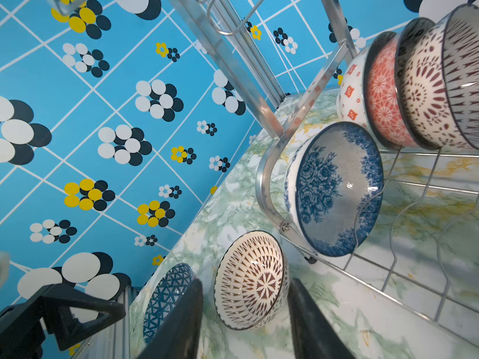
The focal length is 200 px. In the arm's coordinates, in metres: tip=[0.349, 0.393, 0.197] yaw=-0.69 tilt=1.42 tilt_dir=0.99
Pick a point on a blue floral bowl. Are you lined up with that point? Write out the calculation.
Blue floral bowl: at (175, 282)
Where the gripper would land, going straight down: below the image
Error right in the image ≈ -0.271 m
Error up in the image ≈ 0.145 m
Image right, in the arm's axes = (cos(yaw), sin(yaw)) = (cos(-0.69), sin(-0.69)) = (0.771, -0.637)
Image up, in the arm's axes = (-sin(yaw), cos(yaw)) = (0.637, 0.771)
Move = error right · image right + error up · image up = -0.271 · (0.771, -0.637) + 0.145 · (0.637, 0.771) = (-0.117, 0.284) m
Target = tip + move = (0.349, 0.393) + (-0.117, 0.284) = (0.232, 0.677) m
Length of the move = √((-0.117)² + 0.284²) = 0.307 m
Lined up (within 0.02 m)? 0.307 ≥ 0.02, so no
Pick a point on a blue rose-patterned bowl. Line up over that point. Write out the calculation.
Blue rose-patterned bowl: at (335, 173)
Where the gripper would land, going straight down: below the image
Error right in the image ≈ 0.063 m
Error up in the image ≈ 0.143 m
Image right, in the arm's axes = (cos(yaw), sin(yaw)) = (cos(-0.69), sin(-0.69)) = (0.771, -0.637)
Image up, in the arm's axes = (-sin(yaw), cos(yaw)) = (0.637, 0.771)
Move = error right · image right + error up · image up = 0.063 · (0.771, -0.637) + 0.143 · (0.637, 0.771) = (0.140, 0.070) m
Target = tip + move = (0.349, 0.393) + (0.140, 0.070) = (0.489, 0.463) m
Length of the move = √(0.140² + 0.070²) = 0.157 m
Lined up already (within 0.02 m)? 0.157 ≥ 0.02, so no
